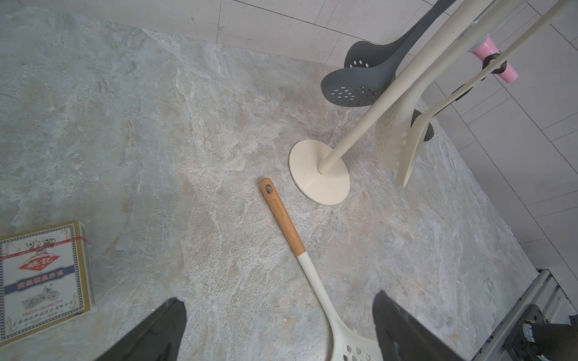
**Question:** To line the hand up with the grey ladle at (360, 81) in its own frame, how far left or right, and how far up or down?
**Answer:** right 10.3 cm and up 8.6 cm

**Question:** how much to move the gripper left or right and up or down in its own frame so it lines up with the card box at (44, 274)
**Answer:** left 21.7 cm and down 6.1 cm

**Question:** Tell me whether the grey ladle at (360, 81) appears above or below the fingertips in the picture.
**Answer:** above

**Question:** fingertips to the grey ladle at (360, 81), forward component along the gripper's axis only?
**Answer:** approximately 23.2 cm

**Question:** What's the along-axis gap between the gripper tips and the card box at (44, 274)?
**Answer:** approximately 7.0 cm

